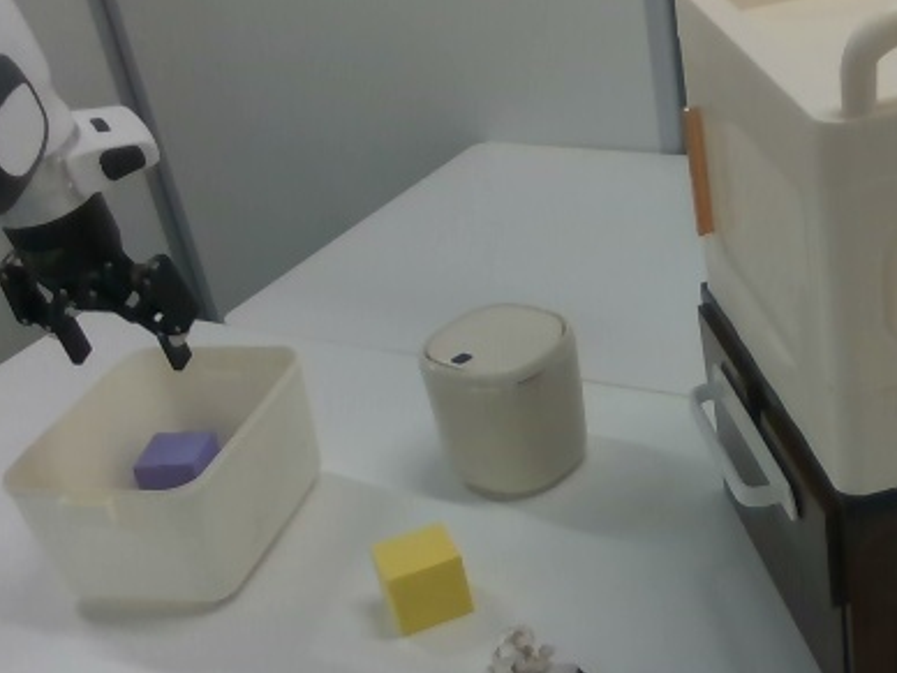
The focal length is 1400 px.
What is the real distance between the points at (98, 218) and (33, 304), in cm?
14.0
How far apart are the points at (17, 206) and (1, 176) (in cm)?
11.0
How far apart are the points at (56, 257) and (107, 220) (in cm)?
4.8
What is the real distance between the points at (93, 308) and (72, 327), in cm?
5.8
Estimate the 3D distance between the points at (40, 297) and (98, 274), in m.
0.095
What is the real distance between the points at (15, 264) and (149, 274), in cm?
12.2
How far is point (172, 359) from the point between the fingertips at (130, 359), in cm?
5.2
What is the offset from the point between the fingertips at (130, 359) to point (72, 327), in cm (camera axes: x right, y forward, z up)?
-4.4, -0.9, 2.6
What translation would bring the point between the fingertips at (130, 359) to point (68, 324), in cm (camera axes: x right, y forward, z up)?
-4.6, -1.5, 2.7
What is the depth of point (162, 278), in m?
1.080
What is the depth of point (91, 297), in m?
1.087
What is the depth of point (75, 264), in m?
1.047
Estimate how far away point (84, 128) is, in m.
1.022
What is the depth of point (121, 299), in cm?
109.6
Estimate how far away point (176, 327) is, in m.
1.101
